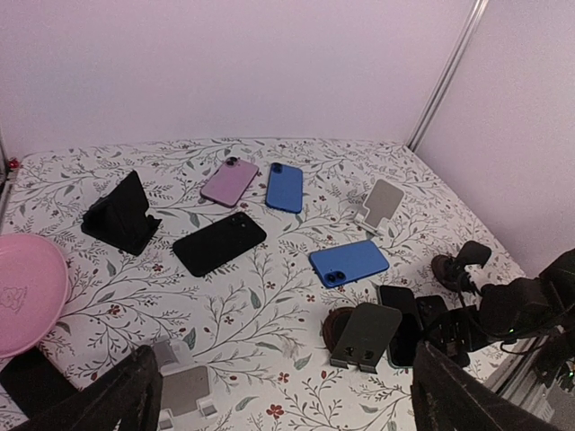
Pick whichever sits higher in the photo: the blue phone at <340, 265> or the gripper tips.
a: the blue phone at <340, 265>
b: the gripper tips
a
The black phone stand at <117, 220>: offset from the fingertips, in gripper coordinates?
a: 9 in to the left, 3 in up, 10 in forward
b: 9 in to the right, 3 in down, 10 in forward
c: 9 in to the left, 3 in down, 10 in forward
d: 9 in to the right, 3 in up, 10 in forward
c
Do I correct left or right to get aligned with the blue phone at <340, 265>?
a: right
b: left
a
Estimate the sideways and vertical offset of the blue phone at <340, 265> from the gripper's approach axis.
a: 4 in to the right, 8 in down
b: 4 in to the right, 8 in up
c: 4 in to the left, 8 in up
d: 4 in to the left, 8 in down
a
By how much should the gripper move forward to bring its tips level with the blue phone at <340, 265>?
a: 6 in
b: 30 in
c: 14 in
c
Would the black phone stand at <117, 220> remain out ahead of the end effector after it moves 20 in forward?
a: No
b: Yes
a
